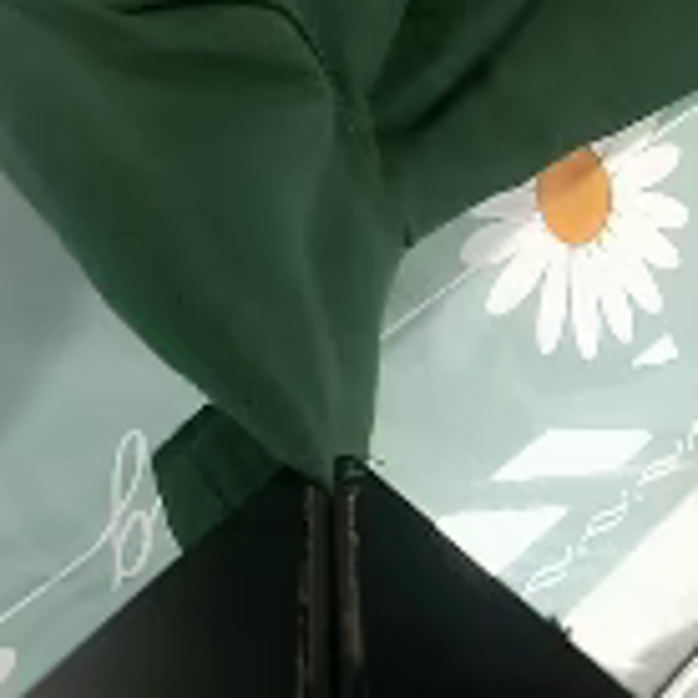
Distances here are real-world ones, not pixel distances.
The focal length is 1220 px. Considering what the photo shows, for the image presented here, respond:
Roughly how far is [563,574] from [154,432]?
0.567 feet

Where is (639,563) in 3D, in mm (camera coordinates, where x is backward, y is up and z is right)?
(-468, -82, 111)

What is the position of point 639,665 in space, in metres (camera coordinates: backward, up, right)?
(-0.468, -0.121, 0.111)

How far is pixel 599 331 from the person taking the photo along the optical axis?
456 millimetres

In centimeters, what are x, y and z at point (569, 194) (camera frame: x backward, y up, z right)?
(-44.8, 5.7, 8.1)

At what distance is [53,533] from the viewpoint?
0.338m

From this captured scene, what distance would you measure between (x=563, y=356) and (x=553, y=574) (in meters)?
0.079

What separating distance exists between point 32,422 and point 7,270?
4.2 centimetres

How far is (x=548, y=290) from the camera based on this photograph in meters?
0.442

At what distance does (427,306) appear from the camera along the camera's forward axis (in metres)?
0.411

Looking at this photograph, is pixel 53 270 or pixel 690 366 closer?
pixel 53 270

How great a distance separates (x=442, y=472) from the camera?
415mm

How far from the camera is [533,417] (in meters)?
0.438

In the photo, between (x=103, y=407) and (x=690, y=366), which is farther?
(x=690, y=366)

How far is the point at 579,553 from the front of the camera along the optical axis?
450mm

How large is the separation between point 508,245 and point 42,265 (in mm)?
171

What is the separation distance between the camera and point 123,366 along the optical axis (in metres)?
0.349

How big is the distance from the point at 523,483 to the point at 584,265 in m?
0.085

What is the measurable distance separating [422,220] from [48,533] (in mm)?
153

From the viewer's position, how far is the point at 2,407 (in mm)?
329

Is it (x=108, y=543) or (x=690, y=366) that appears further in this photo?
(x=690, y=366)
